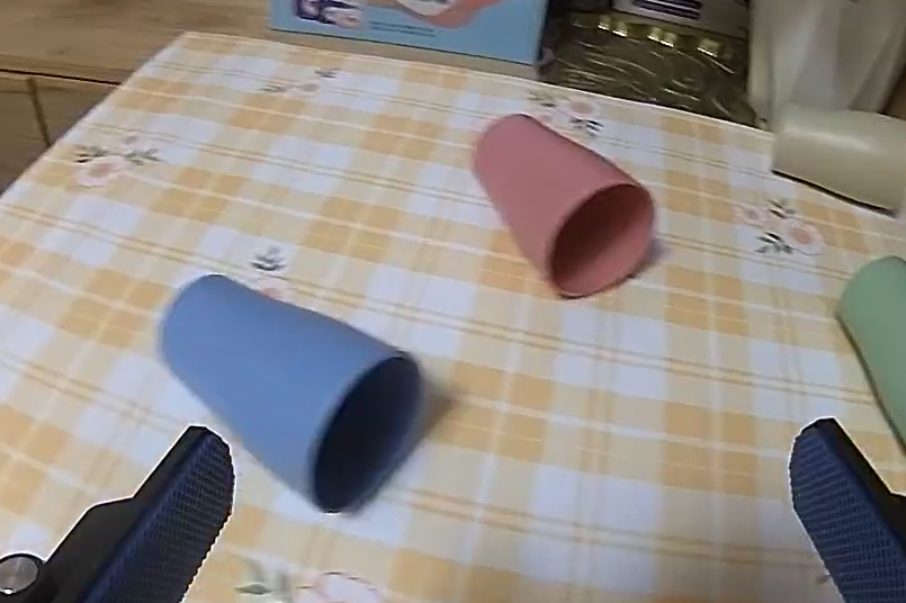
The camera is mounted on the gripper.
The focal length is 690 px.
Moving the red cup at x=602, y=230 toward the blue cup at x=321, y=403: is that a move to the left or to the right in this view?
Options: right | left
left
Given a maximum jaw aperture of 5 cm, is the red cup at x=602, y=230 narrow enough to be grasped between the jaws?
Options: No | Yes
No
With respect to the camera, is the blue cup at x=321, y=403 moved farther or closer when it's brought to the red cup at x=602, y=230?
Options: closer | farther
farther
which way does the blue cup at x=321, y=403 move in the image to get to the red cup at x=602, y=230, up or down?
Options: up | down
up
